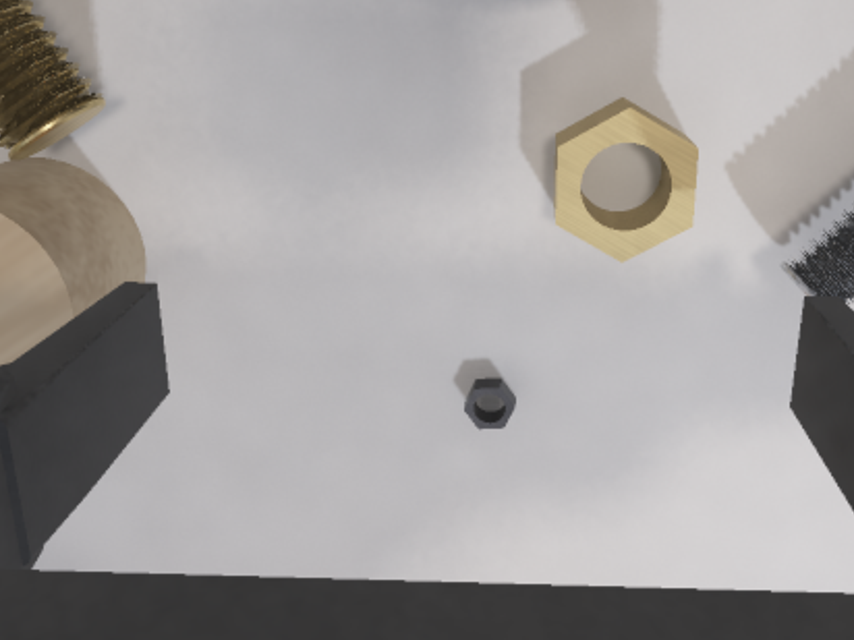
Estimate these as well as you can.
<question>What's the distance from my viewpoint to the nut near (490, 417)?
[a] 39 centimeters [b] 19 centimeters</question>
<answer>b</answer>
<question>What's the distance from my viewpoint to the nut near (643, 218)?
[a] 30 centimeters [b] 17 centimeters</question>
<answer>b</answer>
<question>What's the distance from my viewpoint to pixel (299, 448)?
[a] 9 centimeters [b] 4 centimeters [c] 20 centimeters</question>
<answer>c</answer>
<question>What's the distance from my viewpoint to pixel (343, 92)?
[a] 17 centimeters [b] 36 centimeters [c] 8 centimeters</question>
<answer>a</answer>
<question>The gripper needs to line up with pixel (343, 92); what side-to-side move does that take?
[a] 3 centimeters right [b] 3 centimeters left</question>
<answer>b</answer>
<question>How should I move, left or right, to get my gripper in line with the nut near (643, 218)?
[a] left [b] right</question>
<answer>b</answer>
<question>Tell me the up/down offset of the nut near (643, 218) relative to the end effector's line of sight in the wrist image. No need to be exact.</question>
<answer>1 centimeter up</answer>
